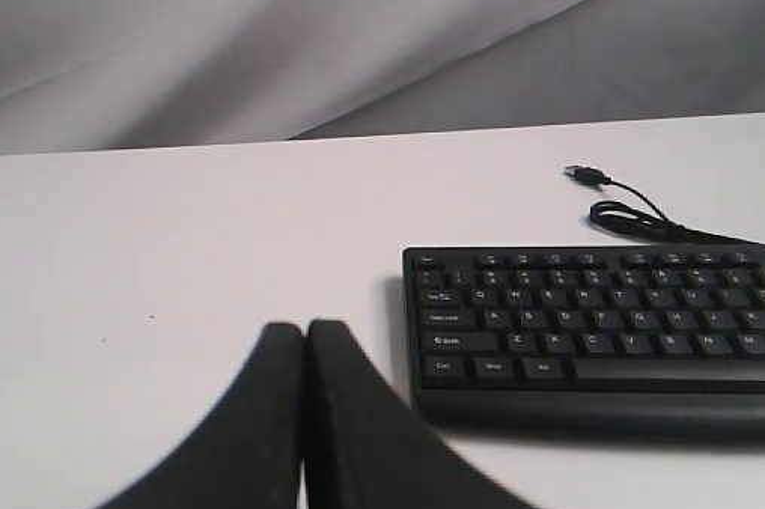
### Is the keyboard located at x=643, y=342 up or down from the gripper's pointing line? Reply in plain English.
Move the gripper down.

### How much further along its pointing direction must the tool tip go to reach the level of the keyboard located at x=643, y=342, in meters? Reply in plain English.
The keyboard: 0.221 m.

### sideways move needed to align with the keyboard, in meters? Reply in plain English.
My estimate is 0.168 m to the right.

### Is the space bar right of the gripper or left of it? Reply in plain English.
Pretty sure it's right.

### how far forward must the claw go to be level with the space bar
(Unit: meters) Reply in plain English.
0.203 m from the fingertips.

